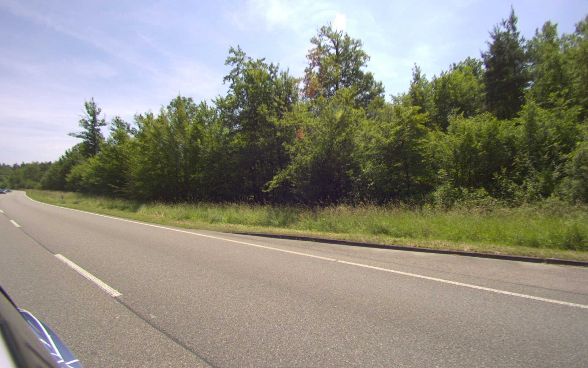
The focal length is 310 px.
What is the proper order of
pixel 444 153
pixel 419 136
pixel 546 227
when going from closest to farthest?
pixel 546 227, pixel 419 136, pixel 444 153

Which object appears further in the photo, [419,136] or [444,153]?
[444,153]

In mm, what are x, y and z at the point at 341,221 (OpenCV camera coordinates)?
(2079, 1471, 12108)

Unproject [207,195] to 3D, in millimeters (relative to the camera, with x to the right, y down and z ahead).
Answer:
(-7198, 1075, 26846)

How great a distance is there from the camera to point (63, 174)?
220 feet

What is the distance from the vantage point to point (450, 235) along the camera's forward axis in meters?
9.29

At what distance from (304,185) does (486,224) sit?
9.51 meters

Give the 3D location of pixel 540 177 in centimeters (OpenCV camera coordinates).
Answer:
(1015, -21, 1233)

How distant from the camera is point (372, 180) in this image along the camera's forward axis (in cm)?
1525

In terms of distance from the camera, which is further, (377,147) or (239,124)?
(239,124)

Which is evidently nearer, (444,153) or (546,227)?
(546,227)

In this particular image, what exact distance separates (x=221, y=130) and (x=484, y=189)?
2047cm

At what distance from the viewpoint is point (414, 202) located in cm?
1432

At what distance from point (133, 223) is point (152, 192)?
59.5 feet

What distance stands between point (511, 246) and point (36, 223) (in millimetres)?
18041

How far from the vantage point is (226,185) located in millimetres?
25814

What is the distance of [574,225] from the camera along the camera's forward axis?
9487 millimetres

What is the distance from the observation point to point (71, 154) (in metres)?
77.7

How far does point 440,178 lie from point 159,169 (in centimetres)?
2294

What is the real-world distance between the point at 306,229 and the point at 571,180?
11.5 m

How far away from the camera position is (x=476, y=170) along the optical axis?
47.2ft

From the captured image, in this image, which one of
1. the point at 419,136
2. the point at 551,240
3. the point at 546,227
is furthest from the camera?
the point at 419,136

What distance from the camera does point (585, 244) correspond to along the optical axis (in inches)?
299
